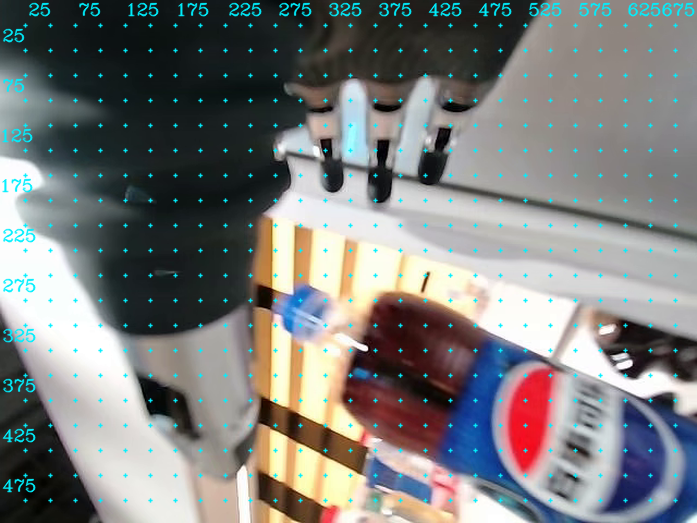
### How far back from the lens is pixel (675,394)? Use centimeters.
Roughly 15.0 cm.

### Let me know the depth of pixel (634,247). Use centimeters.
Roughly 15.6 cm.

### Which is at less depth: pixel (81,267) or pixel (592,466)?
That would be pixel (81,267).

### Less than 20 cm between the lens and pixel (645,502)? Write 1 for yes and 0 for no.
1

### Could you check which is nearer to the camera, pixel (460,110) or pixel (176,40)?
Should be pixel (176,40).

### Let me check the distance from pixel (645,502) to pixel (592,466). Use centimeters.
Around 1.7 cm.

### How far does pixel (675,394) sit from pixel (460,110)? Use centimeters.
Around 15.8 cm, point to point.

